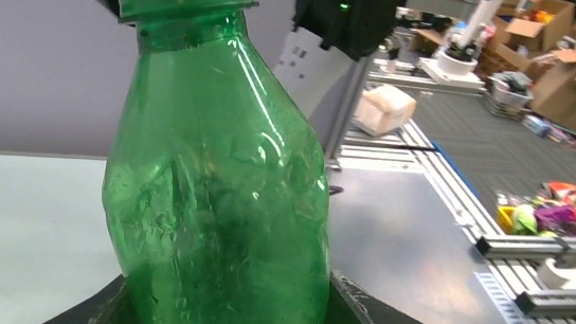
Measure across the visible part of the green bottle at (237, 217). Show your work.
Real size: about 5.7 cm
Endpoints: (107, 218), (326, 217)
Size in the image = sqrt((326 - 107)^2 + (218 - 217)^2) = 219 px
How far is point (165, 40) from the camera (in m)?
0.093
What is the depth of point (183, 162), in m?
0.093
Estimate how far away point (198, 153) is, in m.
0.093
